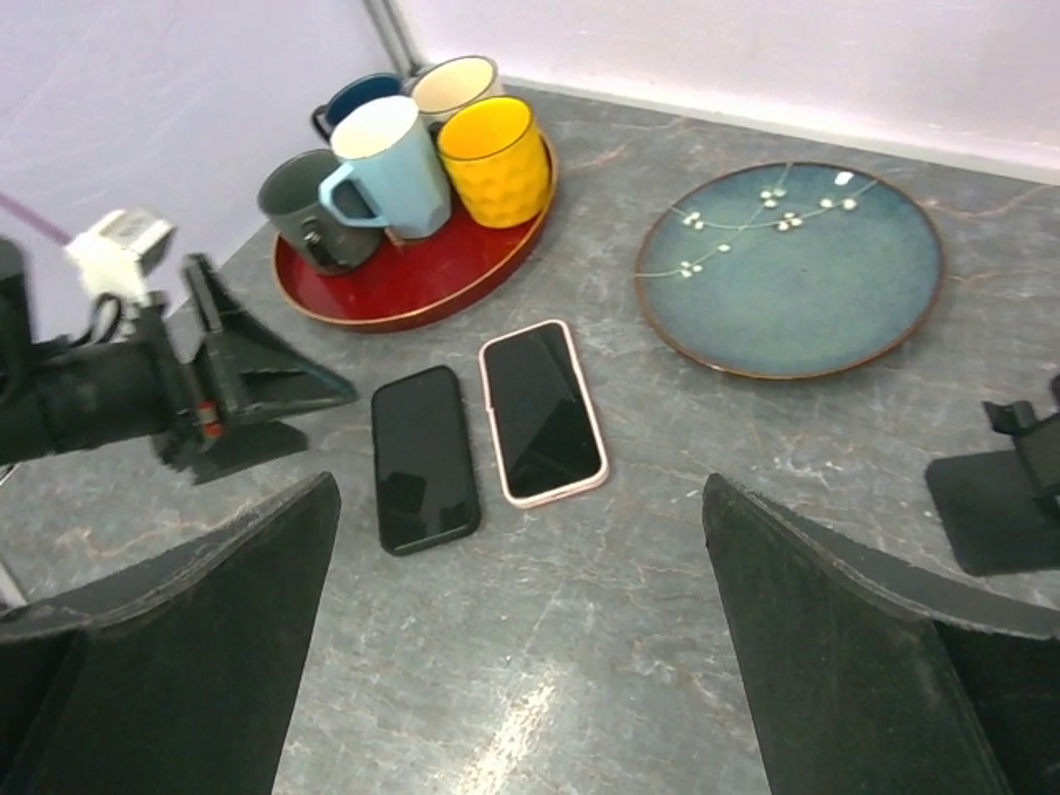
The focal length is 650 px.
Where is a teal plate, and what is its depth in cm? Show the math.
Pixel: (789, 269)
Endpoints: (636, 270), (943, 270)
Span in pixels = 943 − 636 = 307 px
Actual span ≈ 21.0 cm
Depth = focal length × actual span / span in pixels = 650 × 21.0 / 307 = 44.5 cm
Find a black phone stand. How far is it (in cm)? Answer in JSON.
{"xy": [996, 497], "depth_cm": 36.6}
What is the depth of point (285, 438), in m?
0.47
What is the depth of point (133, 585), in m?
0.09
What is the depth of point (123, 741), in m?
0.07
